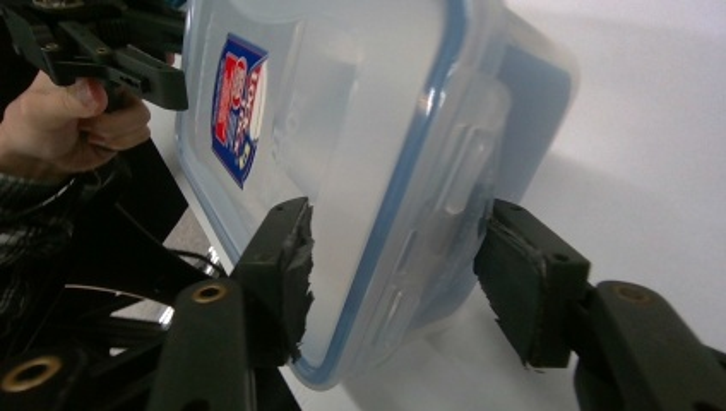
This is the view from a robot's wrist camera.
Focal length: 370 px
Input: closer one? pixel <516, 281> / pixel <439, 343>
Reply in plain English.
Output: Pixel <516, 281> is nearer.
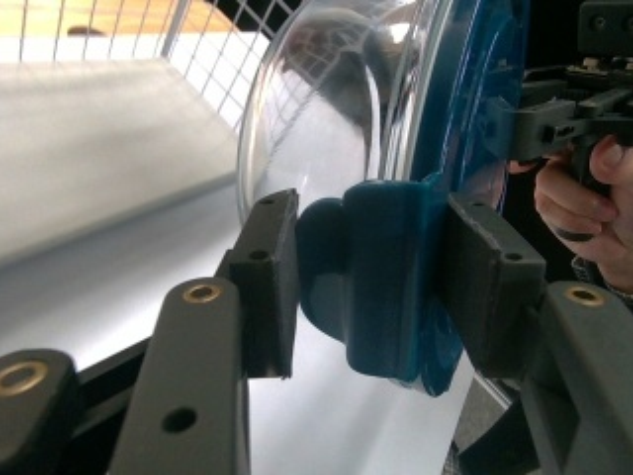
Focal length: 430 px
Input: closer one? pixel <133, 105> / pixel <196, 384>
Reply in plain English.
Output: Pixel <196, 384> is nearer.
